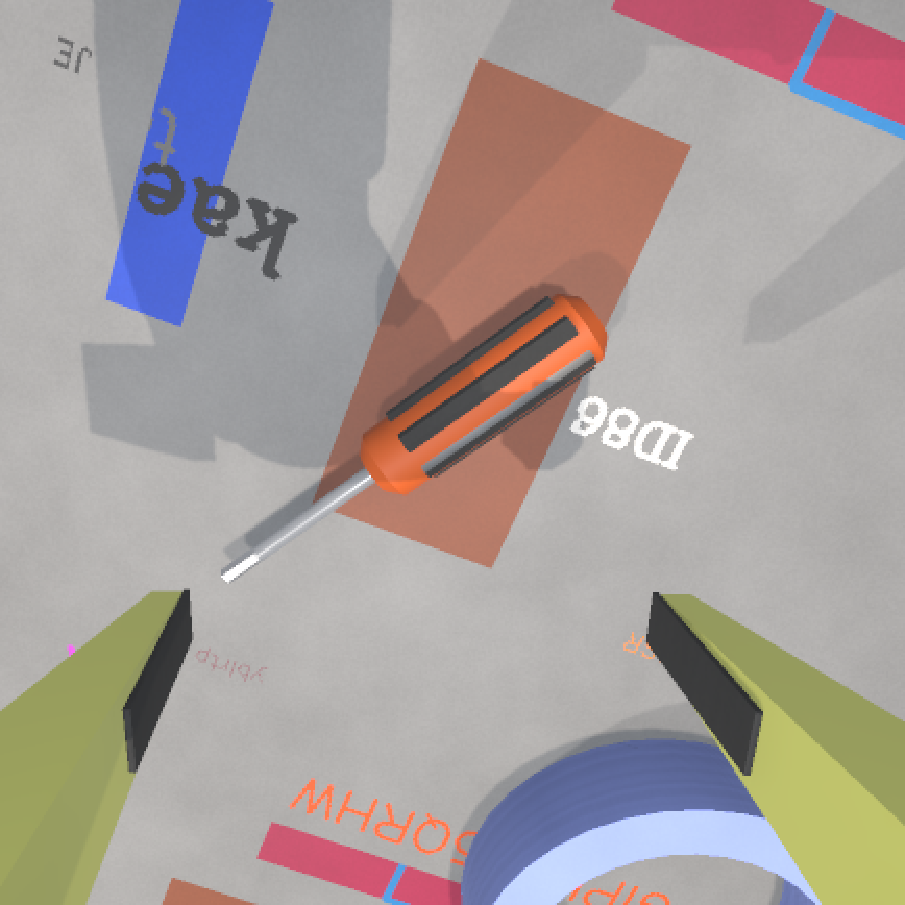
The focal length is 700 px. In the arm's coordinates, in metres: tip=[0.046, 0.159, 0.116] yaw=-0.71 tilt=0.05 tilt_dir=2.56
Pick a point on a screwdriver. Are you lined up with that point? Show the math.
Screwdriver: pixel (461, 409)
Spot straight below the gripper: (410, 487)
Error right in the picture ≈ 0.010 m
Error up in the picture ≈ 0.023 m
Picture right, in the arm's axes = (cos(yaw), sin(yaw)) = (cos(-0.71), sin(-0.71)) = (0.758, -0.652)
Picture up, in the arm's axes = (-sin(yaw), cos(yaw)) = (0.652, 0.758)
Move = error right × picture right + error up × picture up = 0.010 × (0.758, -0.652) + 0.023 × (0.652, 0.758) = (0.023, 0.011) m
Goal = tip + move = (0.046, 0.159) + (0.023, 0.011) = (0.069, 0.170) m
Distance to move = √(0.023² + 0.011²) = 0.025 m
Lined up (within 0.02 m)? 0.025 ≥ 0.02, so no
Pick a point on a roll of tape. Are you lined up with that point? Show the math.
Roll of tape: pixel (618, 826)
Spot straight below the gripper: (410, 487)
Error right in the picture ≈ 0.049 m
Error up in the picture ≈ -0.072 m
Picture right, in the arm's axes = (cos(yaw), sin(yaw)) = (cos(-0.71), sin(-0.71)) = (0.758, -0.652)
Picture up, in the arm's axes = (-sin(yaw), cos(yaw)) = (0.652, 0.758)
Move = error right × picture right + error up × picture up = 0.049 × (0.758, -0.652) + (-0.072) × (0.652, 0.758) = (-0.010, -0.087) m
Goal = tip + move = (0.046, 0.159) + (-0.010, -0.087) = (0.036, 0.072) m
Distance to move = √((-0.010)² + (-0.087)²) = 0.088 m
Lined up (within 0.02 m)? 0.088 ≥ 0.02, so no
